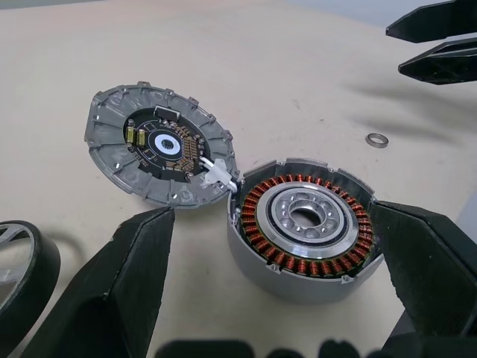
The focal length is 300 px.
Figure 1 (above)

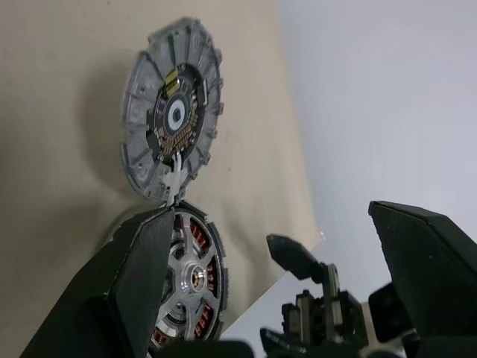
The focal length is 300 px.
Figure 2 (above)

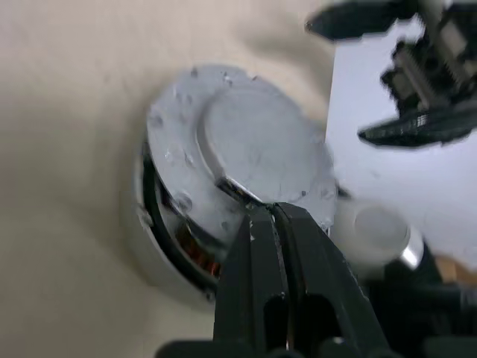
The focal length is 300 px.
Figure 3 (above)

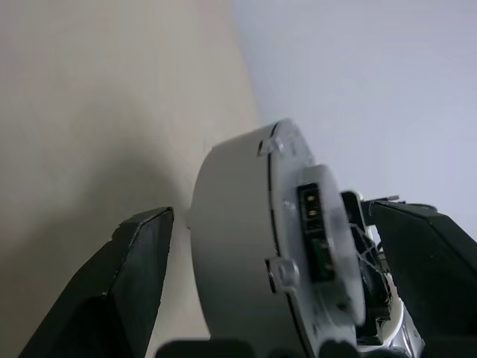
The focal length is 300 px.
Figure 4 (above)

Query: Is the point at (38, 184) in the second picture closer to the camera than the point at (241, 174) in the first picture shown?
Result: Yes.
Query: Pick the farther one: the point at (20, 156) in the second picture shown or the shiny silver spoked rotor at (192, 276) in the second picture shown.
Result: shiny silver spoked rotor at (192, 276) in the second picture shown
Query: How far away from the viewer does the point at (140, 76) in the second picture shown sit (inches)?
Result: 4.3
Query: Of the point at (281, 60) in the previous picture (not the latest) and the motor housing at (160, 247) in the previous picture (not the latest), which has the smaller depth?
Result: motor housing at (160, 247) in the previous picture (not the latest)
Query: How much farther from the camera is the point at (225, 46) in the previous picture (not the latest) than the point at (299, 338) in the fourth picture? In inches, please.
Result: 4.6
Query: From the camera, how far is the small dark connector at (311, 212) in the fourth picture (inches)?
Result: 3.5
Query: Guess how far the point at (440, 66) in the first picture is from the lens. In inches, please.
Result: 8.9
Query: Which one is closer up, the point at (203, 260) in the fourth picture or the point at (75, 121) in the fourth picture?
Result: point at (203, 260) in the fourth picture
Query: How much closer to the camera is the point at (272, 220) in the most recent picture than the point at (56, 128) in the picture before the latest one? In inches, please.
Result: 1.5
